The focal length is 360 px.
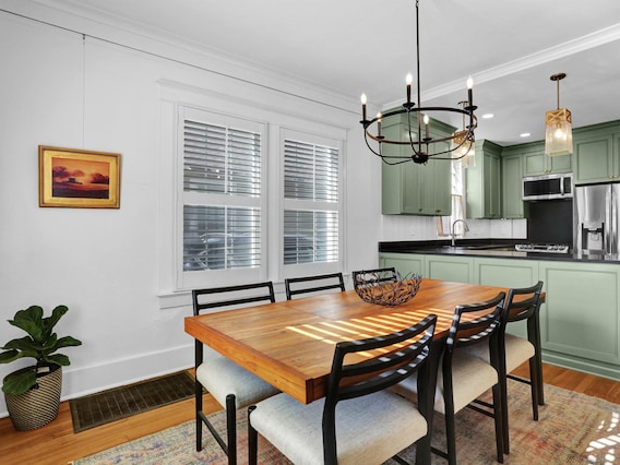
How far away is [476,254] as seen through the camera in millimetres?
3603

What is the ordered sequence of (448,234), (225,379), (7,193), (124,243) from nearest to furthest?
(225,379), (7,193), (124,243), (448,234)

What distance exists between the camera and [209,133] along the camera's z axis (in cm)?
313

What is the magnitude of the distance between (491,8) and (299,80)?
5.96 ft

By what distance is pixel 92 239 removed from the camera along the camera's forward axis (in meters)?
2.62

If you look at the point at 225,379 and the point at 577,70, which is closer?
the point at 225,379

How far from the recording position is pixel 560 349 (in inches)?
118

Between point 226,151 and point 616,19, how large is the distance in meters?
3.13

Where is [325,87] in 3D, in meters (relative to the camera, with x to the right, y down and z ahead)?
(0.17, -1.55, 3.83)

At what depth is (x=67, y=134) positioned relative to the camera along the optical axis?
2.51 m

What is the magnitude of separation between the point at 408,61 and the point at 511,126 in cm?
245

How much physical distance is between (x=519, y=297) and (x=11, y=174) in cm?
330

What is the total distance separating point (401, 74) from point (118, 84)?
8.17ft

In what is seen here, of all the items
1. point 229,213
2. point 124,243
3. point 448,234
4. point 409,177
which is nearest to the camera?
point 124,243

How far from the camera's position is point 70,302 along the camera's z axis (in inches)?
100.0

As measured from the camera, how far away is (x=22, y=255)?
2.38m

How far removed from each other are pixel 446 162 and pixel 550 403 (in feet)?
10.9

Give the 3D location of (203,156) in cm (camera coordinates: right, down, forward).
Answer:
(-91, -65, 310)

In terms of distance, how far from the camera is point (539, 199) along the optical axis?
217 inches

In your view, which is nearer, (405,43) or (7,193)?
(7,193)

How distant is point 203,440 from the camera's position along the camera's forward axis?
6.68 ft

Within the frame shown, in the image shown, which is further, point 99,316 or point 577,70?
point 577,70

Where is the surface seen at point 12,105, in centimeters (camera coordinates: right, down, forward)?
(-189, -81, 235)
